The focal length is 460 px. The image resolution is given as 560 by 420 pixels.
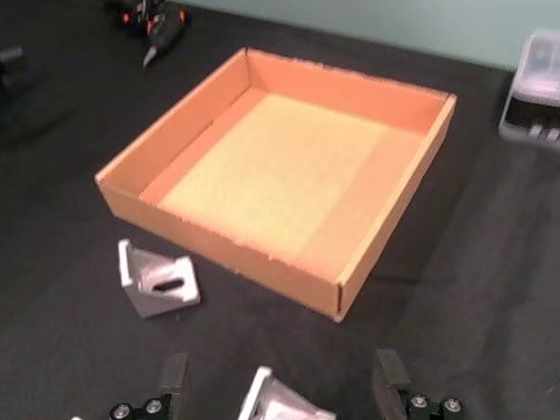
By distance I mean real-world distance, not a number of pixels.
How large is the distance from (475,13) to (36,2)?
2.167 feet

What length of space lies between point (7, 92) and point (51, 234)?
0.816 feet

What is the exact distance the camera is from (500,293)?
294 millimetres

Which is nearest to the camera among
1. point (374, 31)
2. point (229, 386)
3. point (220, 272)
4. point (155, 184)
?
point (229, 386)

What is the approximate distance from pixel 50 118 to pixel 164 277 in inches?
10.19

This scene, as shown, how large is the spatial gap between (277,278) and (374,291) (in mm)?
63

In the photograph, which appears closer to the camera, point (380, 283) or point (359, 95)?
point (380, 283)

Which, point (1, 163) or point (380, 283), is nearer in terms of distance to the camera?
point (380, 283)

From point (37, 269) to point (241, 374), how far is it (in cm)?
17.3

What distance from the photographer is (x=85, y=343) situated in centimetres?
28.0

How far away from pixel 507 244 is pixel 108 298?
27.1cm

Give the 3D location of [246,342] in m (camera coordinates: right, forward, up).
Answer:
(-0.021, 0.277, -0.081)

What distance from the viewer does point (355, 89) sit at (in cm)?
40.5

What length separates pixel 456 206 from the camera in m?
0.344

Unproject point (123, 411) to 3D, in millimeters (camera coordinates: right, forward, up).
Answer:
(-46, 132, -60)

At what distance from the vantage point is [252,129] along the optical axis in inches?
16.42

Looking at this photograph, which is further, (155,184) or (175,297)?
(155,184)

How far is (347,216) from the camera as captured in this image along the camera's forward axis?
1.112 ft

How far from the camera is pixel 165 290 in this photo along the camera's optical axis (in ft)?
0.979

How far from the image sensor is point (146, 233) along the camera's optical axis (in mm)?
340

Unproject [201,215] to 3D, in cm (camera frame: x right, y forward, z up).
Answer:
(-6.0, 34.7, -0.5)

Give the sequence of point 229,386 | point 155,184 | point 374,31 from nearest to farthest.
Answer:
point 229,386
point 155,184
point 374,31

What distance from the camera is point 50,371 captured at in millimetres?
268
